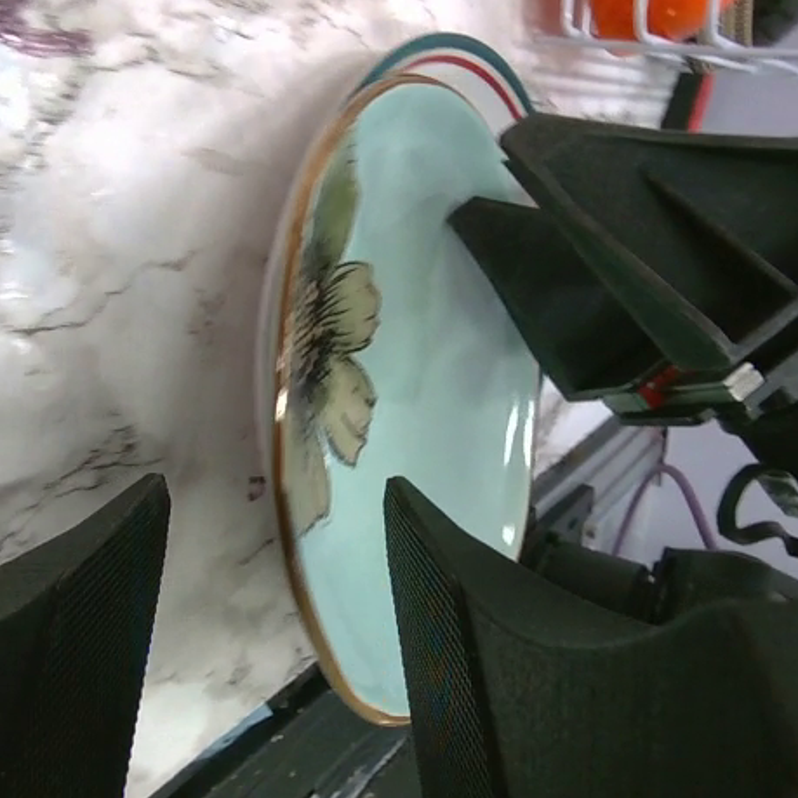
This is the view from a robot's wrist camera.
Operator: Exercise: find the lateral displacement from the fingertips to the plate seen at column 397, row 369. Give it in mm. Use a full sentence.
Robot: The left/right displacement of the plate seen at column 397, row 369 relative to the tool tip is 41 millimeters right.
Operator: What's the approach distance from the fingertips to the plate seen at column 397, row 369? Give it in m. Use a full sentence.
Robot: To be level with the plate seen at column 397, row 369, the gripper must still advance 0.092 meters.
